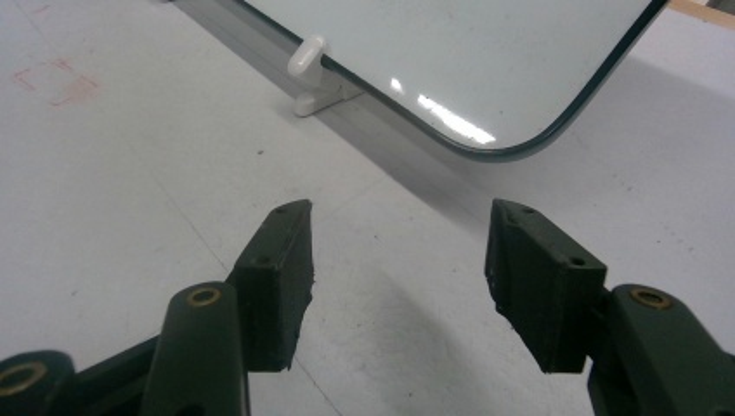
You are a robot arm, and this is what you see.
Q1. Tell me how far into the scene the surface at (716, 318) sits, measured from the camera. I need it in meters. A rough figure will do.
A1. Roughly 0.14 m.

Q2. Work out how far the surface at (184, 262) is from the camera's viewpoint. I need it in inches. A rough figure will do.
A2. Roughly 6 in.

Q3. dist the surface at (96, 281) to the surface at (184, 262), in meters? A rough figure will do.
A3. Roughly 0.03 m.

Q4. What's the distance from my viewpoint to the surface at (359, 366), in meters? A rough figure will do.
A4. Roughly 0.12 m.

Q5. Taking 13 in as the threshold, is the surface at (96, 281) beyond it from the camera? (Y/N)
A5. N.

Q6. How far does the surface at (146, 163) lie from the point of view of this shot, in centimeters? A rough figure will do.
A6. Roughly 17 cm.

